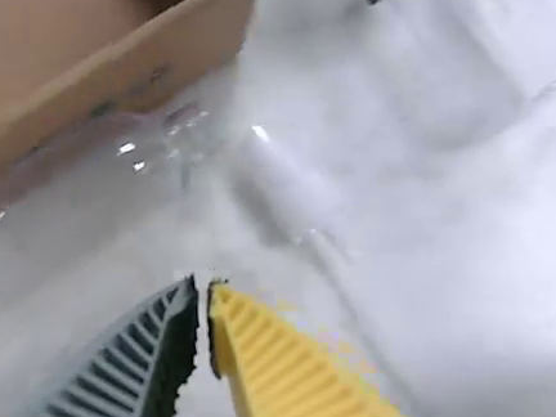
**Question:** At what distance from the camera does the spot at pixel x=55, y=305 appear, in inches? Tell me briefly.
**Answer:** Looks like 7.8 inches.

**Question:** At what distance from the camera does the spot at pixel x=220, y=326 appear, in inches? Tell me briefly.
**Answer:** Looks like 4.5 inches.

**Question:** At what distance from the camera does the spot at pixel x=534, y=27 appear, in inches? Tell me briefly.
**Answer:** Looks like 9.8 inches.

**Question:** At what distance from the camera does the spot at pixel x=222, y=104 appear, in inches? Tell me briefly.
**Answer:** Looks like 8.8 inches.

